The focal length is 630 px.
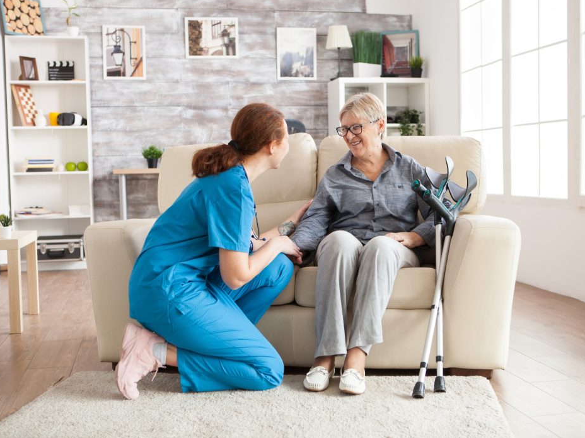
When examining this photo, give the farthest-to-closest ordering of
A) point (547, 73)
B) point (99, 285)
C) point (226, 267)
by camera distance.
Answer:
point (547, 73) > point (99, 285) > point (226, 267)

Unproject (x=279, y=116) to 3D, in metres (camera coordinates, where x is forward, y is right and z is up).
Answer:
(2.10, -0.04, 0.34)

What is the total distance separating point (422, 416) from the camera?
1906mm

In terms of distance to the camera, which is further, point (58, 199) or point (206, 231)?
point (58, 199)

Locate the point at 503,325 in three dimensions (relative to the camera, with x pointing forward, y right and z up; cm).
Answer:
(228, 77, -39)

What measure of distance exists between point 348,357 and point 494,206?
288 cm

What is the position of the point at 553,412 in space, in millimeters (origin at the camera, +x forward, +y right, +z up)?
(1985, 827, -615)

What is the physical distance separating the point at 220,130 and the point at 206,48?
75cm

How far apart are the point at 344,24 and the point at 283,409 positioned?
4.64m

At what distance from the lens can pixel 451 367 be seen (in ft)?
7.74

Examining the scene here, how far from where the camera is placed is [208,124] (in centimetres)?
572

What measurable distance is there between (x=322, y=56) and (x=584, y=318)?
3.56 meters

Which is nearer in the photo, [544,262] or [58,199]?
[544,262]

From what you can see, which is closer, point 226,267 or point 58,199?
point 226,267

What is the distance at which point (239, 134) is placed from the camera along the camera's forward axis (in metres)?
2.10

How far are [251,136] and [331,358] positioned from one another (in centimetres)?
83

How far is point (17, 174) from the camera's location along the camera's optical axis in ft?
17.2

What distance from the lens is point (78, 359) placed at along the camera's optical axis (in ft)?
8.86

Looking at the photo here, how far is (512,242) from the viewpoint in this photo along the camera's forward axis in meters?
2.23

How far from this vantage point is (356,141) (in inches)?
102

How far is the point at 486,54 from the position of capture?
15.5 feet

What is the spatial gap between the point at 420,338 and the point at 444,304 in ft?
0.51

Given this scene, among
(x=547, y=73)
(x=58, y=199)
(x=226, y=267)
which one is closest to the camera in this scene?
(x=226, y=267)
